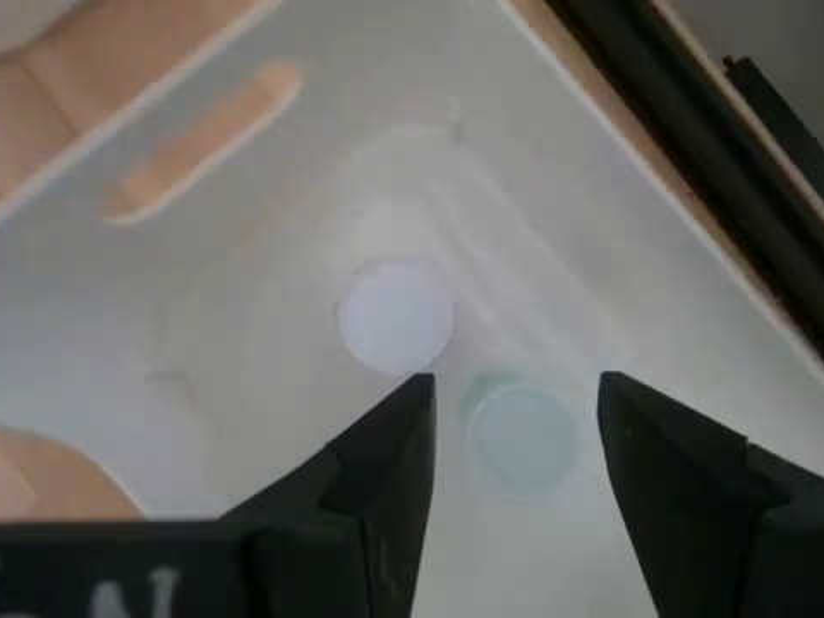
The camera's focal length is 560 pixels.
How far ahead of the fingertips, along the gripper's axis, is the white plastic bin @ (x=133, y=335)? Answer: About 2.7 in along the axis.
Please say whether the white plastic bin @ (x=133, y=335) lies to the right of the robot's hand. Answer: No
